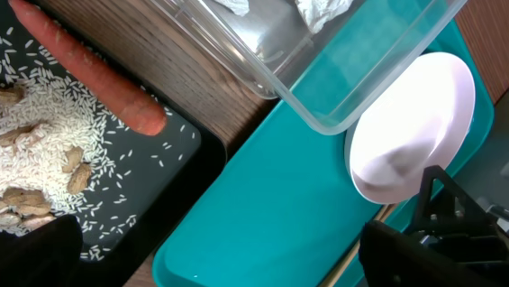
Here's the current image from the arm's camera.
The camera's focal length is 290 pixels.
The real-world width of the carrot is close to 0.021 m.
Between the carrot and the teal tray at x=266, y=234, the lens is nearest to the carrot.
